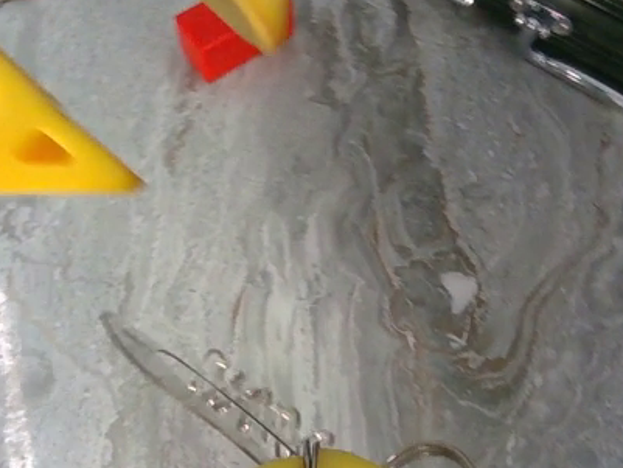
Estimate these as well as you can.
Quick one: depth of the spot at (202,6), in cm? Around 33.2 cm.
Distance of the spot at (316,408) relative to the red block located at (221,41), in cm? Straight line: 19.7 cm.
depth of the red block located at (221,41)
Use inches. Depth: 12.9 in.
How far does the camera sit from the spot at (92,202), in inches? Close to 12.6 in.
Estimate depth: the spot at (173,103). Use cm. It's 34.4 cm away.
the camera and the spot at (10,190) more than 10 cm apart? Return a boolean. false
